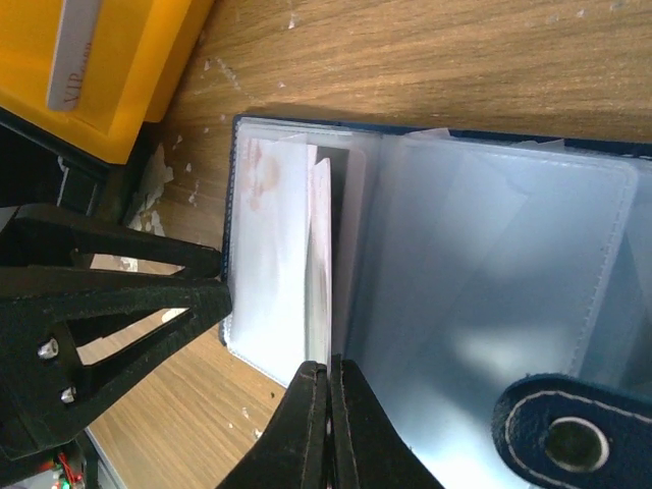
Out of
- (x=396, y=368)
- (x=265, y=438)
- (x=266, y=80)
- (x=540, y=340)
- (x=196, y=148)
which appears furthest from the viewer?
(x=196, y=148)

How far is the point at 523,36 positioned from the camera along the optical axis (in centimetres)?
9.3

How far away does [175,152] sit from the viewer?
0.215 metres

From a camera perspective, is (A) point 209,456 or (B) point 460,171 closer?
(B) point 460,171

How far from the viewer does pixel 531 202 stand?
0.274 feet

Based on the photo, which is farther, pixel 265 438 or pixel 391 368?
pixel 391 368

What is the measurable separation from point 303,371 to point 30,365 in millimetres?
97

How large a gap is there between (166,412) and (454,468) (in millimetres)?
204

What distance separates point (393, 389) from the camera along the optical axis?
112 mm

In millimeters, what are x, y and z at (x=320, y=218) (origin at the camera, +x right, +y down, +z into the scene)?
(-2, -8, 123)

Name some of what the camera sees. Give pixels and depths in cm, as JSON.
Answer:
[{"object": "card", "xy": [321, 255], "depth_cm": 12.3}]

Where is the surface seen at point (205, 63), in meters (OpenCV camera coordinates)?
(-0.058, -0.087, 0.188)

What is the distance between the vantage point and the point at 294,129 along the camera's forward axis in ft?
0.436

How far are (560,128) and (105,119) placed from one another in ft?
0.588

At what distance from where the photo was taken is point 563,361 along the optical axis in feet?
0.264

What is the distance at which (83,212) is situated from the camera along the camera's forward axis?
220 millimetres

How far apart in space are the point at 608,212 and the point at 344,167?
0.068 m

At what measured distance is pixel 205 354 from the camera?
0.208m
